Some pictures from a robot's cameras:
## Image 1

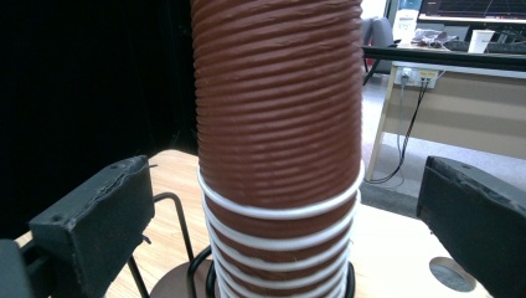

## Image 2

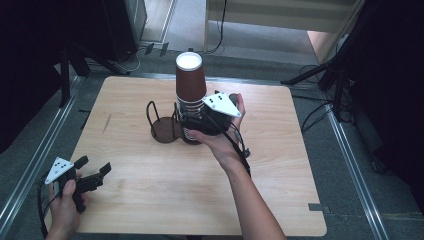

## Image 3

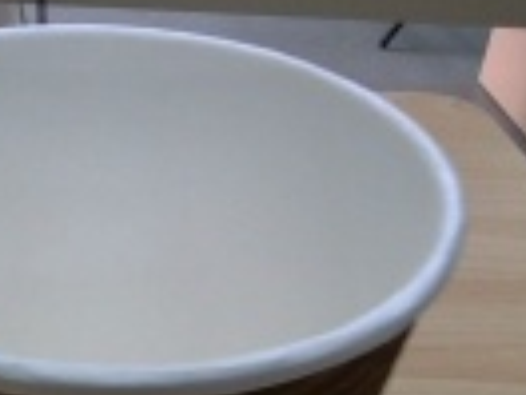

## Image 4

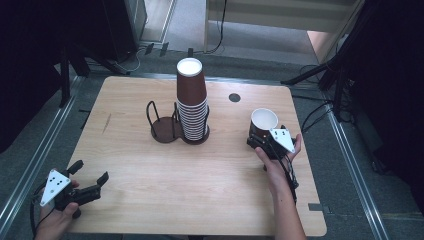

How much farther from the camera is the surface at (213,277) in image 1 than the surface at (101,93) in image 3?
4.5 centimetres.
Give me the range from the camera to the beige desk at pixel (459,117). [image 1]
123.7 centimetres.
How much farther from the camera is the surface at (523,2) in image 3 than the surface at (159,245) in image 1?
119.3 centimetres.
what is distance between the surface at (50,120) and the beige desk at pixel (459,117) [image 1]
166.7 centimetres.
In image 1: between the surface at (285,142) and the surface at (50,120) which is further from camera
The surface at (50,120).
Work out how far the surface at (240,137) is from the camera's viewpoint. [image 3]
14.3 centimetres.
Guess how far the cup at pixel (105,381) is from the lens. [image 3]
7.4 centimetres.
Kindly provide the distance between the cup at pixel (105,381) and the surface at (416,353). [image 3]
19.4 centimetres.
